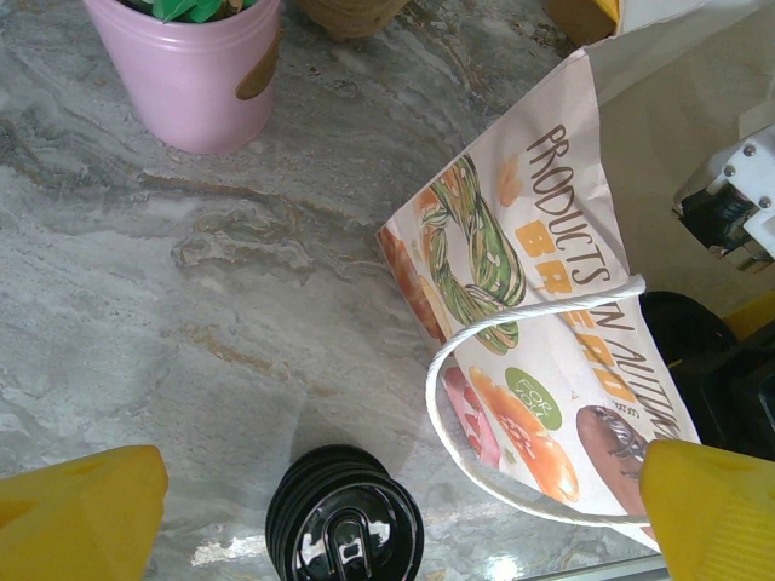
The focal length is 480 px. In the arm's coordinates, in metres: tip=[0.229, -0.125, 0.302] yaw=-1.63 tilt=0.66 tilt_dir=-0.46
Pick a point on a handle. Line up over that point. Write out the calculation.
Handle: pixel (561, 305)
Going straight down, the gripper lands at: (291, 392)
Gap right in the image: about 0.065 m
Gap up in the image: about 0.039 m
Image right, in the arm's axes = (cos(yaw), sin(yaw)) = (cos(-1.63), sin(-1.63)) = (-0.059, -0.998)
Image up, in the arm's axes = (-sin(yaw), cos(yaw)) = (0.998, -0.059)
Move = gap right * image right + gap up * image up = 0.065 * (-0.059, -0.998) + 0.039 * (0.998, -0.059) = (0.035, -0.067) m
Target = tip + move = (0.229, -0.125) + (0.035, -0.067) = (0.264, -0.192) m
Distance to move = sqrt(0.035^2 + (-0.067)^2) = 0.076 m
Lined up before the move (within 0.02 m)? 0.076 >= 0.02, so no
